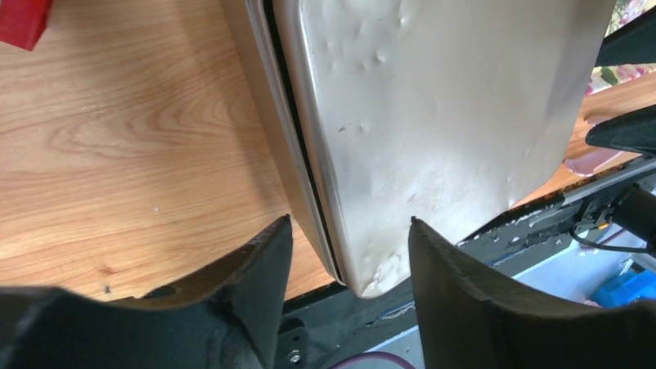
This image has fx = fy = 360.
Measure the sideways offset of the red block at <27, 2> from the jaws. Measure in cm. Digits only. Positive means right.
-9.5
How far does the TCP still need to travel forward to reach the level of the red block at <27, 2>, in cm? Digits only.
2.6
